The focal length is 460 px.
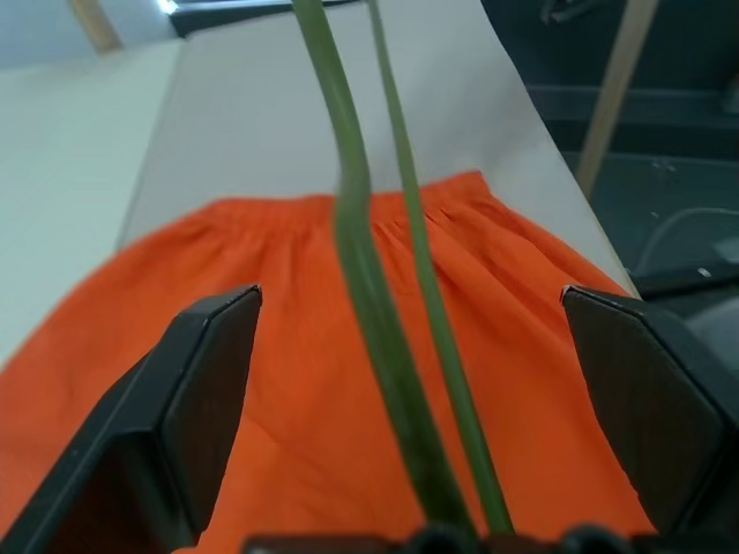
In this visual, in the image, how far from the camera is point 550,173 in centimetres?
35.7

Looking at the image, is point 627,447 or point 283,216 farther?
point 283,216

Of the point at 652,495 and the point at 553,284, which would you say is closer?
the point at 652,495

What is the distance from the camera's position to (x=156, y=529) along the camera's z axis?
0.065 m

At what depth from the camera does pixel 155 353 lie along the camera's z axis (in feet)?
0.229

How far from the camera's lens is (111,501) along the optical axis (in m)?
0.057

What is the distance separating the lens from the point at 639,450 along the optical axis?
76 mm

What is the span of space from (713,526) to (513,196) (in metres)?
0.310

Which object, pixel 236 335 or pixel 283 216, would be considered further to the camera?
pixel 283 216

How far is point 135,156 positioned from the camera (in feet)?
1.479

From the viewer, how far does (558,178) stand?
1.159 feet

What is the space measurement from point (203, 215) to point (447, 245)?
0.189 meters

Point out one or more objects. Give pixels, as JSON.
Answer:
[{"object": "shorts", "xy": [266, 335]}]

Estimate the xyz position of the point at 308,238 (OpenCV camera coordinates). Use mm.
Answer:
(-43, -29, 325)

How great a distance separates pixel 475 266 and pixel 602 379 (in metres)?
0.198

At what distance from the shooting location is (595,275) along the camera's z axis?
26.9cm

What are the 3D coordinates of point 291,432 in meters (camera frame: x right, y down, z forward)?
(-0.042, 0.083, 0.245)

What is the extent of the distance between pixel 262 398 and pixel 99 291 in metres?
0.160
